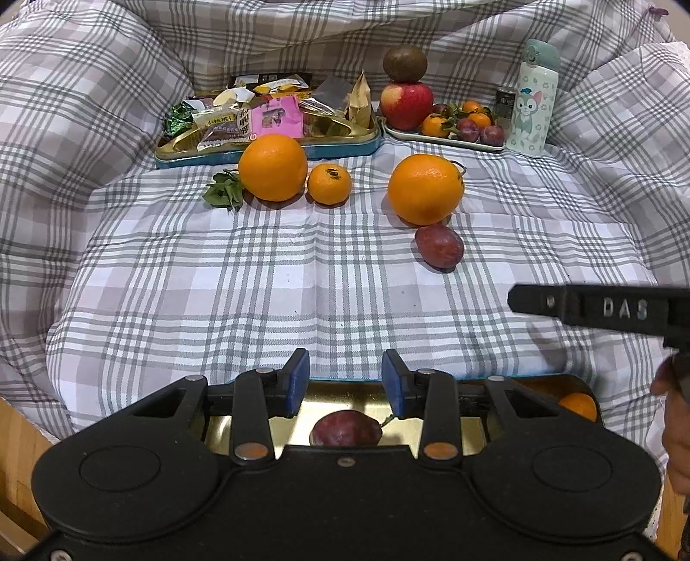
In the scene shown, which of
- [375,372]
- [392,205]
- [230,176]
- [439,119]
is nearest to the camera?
[375,372]

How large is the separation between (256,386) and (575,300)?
0.12 meters

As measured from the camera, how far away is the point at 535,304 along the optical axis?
0.508ft

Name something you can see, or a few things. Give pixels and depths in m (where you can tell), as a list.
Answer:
- dark plum [345,427]: 0.178 m
- cat-print bottle [533,97]: 0.361 m
- gold tray [475,430]
- loose plum [439,246]: 0.258 m
- white plate [444,140]: 0.402 m
- large orange [425,189]: 0.269 m

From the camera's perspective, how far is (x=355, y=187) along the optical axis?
0.34 meters

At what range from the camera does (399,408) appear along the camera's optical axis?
102mm

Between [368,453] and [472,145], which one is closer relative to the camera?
[368,453]

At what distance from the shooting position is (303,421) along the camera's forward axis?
0.669ft

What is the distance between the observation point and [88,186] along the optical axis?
0.29 meters

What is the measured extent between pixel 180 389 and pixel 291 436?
0.13m

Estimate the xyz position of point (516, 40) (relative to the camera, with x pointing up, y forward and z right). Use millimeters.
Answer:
(381, 348, 268)

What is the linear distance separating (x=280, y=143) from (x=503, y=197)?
0.863 ft

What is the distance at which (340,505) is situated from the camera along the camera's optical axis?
0.153 ft

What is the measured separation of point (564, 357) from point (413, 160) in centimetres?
22.3

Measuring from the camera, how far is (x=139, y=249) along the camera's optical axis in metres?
0.28

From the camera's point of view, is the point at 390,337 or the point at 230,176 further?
the point at 230,176

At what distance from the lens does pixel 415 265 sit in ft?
0.91

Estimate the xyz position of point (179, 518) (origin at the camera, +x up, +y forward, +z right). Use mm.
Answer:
(-40, 37, -28)
